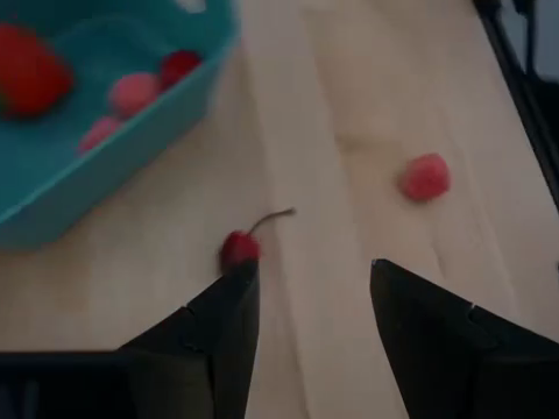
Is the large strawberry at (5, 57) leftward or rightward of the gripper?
left
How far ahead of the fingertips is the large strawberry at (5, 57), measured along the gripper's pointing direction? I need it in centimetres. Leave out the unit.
8
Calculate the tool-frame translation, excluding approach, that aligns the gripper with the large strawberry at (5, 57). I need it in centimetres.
left 13, up 6
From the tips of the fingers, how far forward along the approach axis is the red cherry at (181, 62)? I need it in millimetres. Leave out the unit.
118
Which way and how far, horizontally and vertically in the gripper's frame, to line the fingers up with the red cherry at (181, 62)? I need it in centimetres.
left 6, up 6
